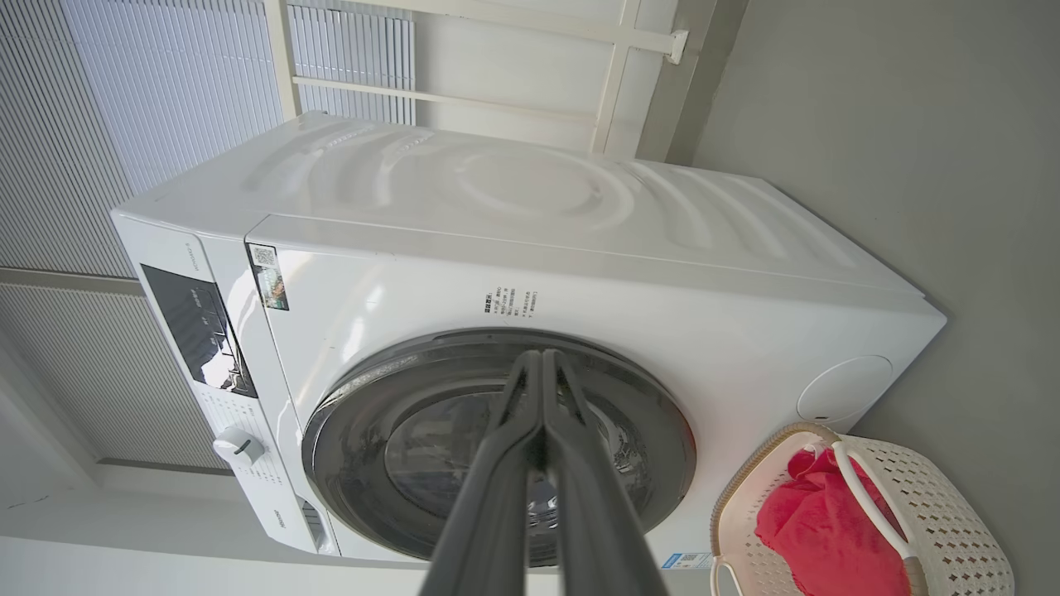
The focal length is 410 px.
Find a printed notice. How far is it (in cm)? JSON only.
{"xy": [509, 300], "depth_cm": 37.1}
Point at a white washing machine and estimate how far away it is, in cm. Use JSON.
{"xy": [366, 255], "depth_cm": 34.6}
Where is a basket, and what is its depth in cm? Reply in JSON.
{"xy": [951, 553], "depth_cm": 30.4}
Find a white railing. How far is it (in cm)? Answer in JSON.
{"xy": [623, 36], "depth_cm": 100.3}
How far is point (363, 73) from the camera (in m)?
1.08
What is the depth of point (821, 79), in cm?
63.0
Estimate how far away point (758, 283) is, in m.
0.38
